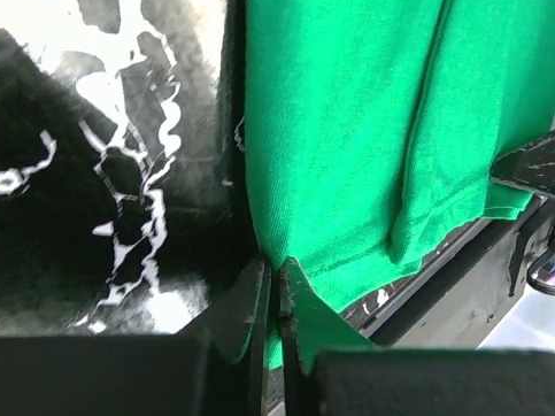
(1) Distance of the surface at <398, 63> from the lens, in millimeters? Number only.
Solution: 151
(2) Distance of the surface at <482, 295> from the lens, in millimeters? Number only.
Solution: 324
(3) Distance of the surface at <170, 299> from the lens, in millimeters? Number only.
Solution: 134
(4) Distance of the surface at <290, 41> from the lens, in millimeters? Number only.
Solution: 115
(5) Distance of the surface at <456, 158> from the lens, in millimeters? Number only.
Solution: 204
